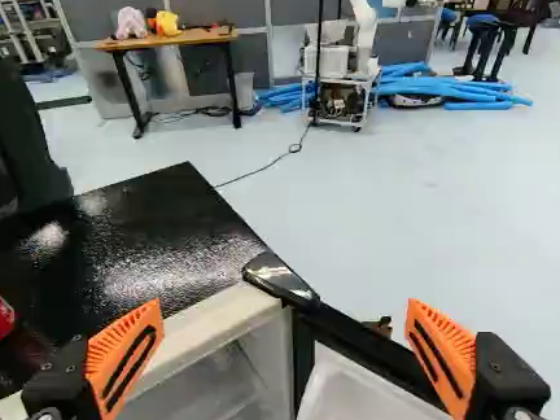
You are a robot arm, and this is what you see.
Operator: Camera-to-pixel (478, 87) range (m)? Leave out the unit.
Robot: 3.01
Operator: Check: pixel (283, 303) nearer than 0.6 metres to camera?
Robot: Yes.
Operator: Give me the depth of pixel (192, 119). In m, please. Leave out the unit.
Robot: 3.09
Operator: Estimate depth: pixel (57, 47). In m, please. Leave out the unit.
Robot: 4.45
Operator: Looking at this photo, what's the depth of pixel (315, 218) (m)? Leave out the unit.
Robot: 1.78
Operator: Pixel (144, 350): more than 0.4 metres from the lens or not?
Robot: No.
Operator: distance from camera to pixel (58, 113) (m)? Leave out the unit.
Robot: 3.41
